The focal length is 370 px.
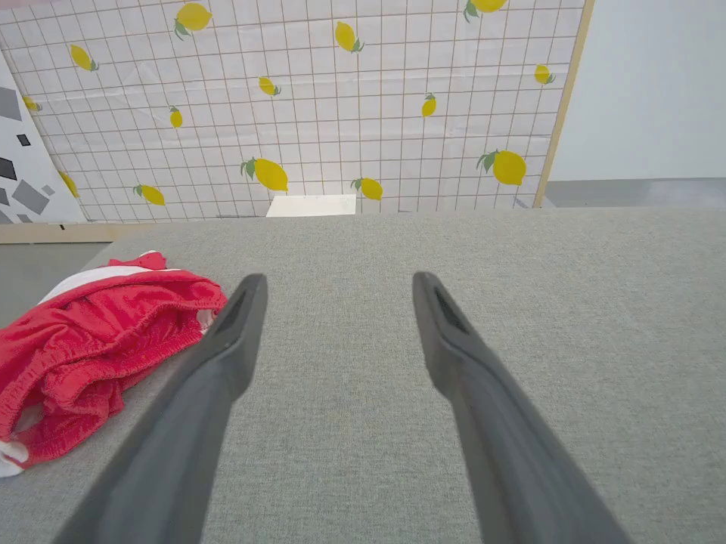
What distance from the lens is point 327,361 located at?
0.28 metres

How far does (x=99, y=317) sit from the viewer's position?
9.58 inches

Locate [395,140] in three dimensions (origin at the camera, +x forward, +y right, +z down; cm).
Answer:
(88.5, 7.4, -31.6)

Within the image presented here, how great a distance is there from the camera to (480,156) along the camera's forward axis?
2.993 feet

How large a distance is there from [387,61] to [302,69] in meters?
0.18

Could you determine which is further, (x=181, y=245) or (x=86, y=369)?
(x=181, y=245)

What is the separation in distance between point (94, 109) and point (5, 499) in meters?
0.91

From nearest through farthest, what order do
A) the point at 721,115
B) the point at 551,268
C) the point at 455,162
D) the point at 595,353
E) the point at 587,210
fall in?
the point at 595,353 < the point at 551,268 < the point at 587,210 < the point at 455,162 < the point at 721,115

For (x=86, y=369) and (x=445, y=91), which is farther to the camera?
(x=445, y=91)

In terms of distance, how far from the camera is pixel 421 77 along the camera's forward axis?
79.9cm

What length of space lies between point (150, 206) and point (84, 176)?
0.617ft

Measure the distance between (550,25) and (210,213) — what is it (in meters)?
0.90

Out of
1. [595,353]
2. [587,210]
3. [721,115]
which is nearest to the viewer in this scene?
[595,353]

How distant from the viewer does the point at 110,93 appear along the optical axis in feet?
2.58

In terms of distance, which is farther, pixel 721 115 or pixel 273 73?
pixel 721 115

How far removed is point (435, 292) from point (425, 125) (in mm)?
833

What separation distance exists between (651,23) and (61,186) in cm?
157.1

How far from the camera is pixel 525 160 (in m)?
0.92

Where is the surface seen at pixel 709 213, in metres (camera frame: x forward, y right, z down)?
(0.452, 0.402, -0.068)

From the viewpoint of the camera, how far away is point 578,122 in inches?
40.95

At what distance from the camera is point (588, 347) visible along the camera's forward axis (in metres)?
0.29

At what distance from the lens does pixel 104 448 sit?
226 mm

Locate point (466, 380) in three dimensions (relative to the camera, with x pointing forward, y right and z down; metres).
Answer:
(0.092, 0.024, 0.026)
